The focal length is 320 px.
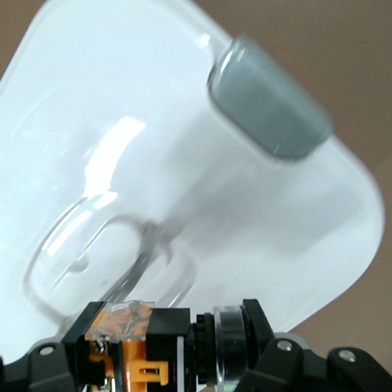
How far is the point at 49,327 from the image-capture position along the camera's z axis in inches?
9.41

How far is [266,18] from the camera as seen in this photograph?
27.5cm

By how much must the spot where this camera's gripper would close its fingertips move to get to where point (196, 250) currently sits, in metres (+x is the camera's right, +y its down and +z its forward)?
(0.012, -0.027, 0.034)

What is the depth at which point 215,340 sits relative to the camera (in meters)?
0.123

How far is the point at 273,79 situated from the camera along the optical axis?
15.0 cm

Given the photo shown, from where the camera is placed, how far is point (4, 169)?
0.620ft

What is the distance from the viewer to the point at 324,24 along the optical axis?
0.890ft

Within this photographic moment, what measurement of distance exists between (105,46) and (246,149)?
0.087 m

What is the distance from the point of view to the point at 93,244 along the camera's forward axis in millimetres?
205

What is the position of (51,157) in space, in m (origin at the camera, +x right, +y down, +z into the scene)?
(-0.084, -0.023, 0.183)

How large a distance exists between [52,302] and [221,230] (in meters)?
0.139

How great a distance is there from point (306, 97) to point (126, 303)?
0.131 m

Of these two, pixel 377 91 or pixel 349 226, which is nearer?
pixel 349 226

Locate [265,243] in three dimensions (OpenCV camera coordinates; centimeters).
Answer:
(4.2, 2.9, 19.0)

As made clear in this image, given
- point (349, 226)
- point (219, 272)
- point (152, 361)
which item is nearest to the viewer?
point (152, 361)

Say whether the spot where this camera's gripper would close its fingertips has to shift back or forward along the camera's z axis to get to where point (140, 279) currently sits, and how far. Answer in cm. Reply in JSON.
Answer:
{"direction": "forward", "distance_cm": 4.7}

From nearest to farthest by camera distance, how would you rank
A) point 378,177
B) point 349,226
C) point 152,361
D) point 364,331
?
point 152,361 → point 349,226 → point 378,177 → point 364,331

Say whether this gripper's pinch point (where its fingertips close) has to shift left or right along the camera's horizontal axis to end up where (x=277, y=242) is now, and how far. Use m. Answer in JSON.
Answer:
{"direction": "right", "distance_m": 0.060}

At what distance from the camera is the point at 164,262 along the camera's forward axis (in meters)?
0.204

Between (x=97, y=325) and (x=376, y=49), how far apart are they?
0.999 feet

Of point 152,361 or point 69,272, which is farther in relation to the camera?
point 69,272

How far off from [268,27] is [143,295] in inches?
9.69

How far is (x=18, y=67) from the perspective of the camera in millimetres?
164

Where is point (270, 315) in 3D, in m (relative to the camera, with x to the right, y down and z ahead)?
(0.050, 0.081, 0.213)

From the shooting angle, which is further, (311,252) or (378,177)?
(378,177)

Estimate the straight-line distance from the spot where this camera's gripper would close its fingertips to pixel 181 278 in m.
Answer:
0.045

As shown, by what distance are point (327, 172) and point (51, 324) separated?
22.2cm
